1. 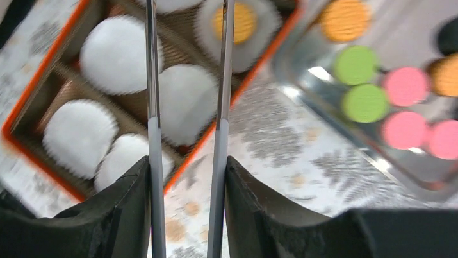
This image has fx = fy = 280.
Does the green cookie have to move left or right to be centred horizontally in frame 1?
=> left
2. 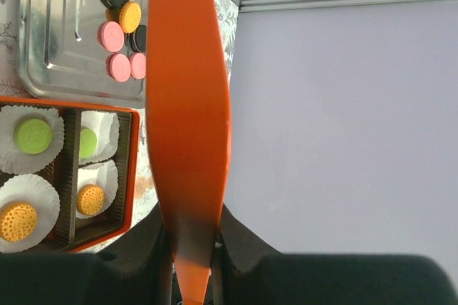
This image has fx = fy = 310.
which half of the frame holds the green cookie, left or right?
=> left
